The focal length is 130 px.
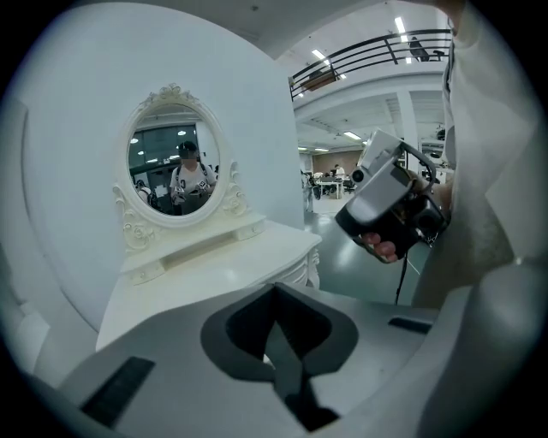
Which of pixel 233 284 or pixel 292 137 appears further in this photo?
pixel 292 137

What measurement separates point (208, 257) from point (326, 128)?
4.942 metres

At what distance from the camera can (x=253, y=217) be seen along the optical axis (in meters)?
0.729

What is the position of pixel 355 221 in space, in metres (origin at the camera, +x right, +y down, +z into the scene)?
(0.060, 0.001, 0.084)

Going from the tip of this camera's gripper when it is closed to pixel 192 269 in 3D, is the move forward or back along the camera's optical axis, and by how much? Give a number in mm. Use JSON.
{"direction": "forward", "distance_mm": 364}

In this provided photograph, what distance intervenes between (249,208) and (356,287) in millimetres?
1271

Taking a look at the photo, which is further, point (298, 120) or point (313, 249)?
point (298, 120)

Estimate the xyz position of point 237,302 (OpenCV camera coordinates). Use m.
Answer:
(-0.022, 0.053, 0.074)

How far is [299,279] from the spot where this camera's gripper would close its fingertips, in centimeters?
48.1

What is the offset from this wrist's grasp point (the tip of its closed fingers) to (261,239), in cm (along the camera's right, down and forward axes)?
(-6.2, 5.0, 54.6)

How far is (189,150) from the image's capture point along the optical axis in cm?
54.6

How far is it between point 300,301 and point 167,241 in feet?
2.264

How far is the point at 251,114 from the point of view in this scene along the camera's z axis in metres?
0.673

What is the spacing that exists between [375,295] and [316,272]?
87.3cm

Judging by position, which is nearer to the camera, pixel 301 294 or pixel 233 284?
pixel 301 294

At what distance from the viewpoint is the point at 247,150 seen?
71.0cm

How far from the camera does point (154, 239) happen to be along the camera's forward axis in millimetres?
482

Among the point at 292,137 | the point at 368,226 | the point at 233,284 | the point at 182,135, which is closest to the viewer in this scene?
the point at 368,226

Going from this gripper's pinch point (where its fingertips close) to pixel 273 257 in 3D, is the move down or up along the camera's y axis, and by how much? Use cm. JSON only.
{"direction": "down", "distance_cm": 9.5}

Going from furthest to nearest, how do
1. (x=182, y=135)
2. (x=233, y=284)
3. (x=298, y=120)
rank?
(x=298, y=120) → (x=182, y=135) → (x=233, y=284)

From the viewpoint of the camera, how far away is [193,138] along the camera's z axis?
0.539 m

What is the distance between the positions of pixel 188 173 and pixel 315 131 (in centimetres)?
475.3

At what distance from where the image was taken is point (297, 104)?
100.28 inches

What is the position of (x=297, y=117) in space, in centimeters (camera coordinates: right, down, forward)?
(66.2, -267.7, 281.8)

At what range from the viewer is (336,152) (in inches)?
199.39

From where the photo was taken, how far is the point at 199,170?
600 millimetres

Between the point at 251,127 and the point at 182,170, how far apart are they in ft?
1.578
